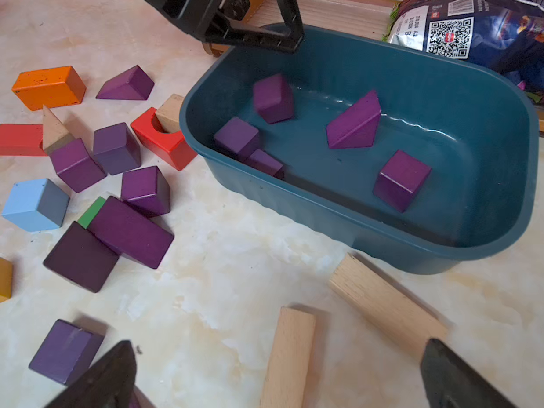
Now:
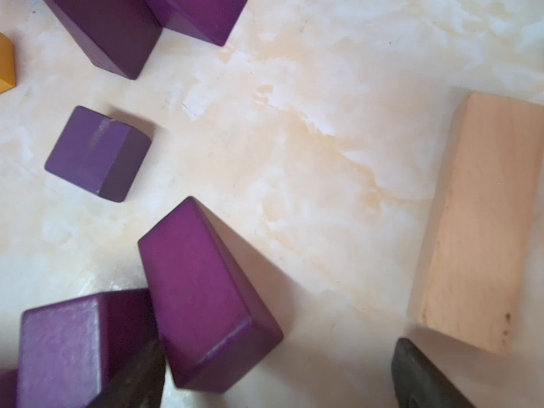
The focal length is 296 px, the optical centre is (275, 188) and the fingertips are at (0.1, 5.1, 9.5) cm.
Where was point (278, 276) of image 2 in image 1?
out of view
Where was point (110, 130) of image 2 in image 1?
[78, 337]
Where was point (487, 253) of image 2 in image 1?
[284, 406]
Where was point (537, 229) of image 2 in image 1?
[321, 384]
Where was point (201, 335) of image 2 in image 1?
out of view
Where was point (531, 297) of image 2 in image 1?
out of view
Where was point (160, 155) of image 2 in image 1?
[108, 346]
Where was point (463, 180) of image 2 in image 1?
[275, 362]
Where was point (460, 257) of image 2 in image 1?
out of view
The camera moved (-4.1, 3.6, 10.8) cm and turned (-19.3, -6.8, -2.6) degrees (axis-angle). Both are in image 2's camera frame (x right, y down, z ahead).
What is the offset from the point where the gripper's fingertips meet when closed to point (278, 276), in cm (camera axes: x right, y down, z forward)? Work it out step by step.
Match in image 1: out of view, so can't triangulate
Depth ~ 11.0 cm
Right of the camera ~ 0.1 cm
Down from the camera ~ 3.0 cm
From the fingertips = (right, down, depth) - fingertips = (0.1, 3.0, 11.0) - (0.1, 5.1, 9.5) = (0.0, -2.1, 1.5) cm
Would the fingertips close on that exact spot? no
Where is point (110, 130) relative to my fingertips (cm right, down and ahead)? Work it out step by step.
Match in image 1: (78, 337)
Lens distortion: small, but non-square pixels can throw off triangulation
Depth ~ 12.0 cm
Right of the camera ~ -6.7 cm
Down from the camera ~ -2.2 cm
From the fingertips = (right, down, depth) - fingertips = (-6.7, -2.2, 12.0) - (0.1, 5.1, 9.5) = (-6.8, -7.3, 2.5) cm
Would the fingertips close on that exact spot? no
